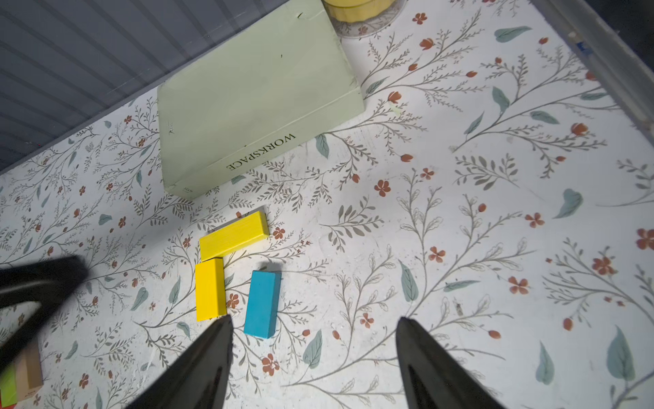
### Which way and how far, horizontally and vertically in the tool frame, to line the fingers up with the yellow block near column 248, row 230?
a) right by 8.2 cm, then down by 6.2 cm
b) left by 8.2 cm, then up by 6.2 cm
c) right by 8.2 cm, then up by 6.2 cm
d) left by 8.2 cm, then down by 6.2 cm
d

